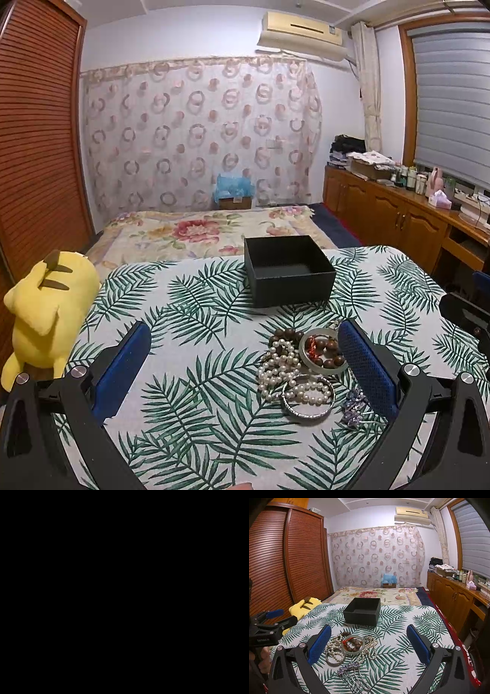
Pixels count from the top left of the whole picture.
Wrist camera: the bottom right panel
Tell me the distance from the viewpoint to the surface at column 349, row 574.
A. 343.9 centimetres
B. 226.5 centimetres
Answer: B.
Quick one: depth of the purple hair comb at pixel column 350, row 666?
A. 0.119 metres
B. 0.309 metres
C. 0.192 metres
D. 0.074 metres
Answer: C.
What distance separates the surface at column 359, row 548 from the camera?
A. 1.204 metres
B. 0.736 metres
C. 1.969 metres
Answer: C.
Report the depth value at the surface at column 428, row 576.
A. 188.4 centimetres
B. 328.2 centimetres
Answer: A.
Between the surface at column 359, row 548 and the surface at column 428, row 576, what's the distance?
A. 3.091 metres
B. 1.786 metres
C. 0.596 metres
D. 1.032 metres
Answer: B.
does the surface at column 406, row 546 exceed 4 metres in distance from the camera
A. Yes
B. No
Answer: B.
